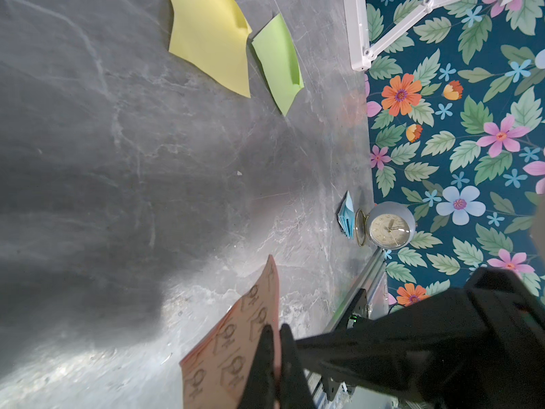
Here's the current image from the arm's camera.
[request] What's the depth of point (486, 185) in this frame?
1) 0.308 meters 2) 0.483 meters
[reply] 2)
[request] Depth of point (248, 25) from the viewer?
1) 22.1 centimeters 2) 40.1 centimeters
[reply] 1)
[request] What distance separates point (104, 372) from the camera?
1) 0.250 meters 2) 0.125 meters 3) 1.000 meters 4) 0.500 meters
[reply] 2)
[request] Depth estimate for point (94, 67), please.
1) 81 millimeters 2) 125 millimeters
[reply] 2)
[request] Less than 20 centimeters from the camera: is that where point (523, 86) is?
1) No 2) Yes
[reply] 1)
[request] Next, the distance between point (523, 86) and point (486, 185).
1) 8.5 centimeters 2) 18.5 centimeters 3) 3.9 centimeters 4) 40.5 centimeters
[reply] 2)
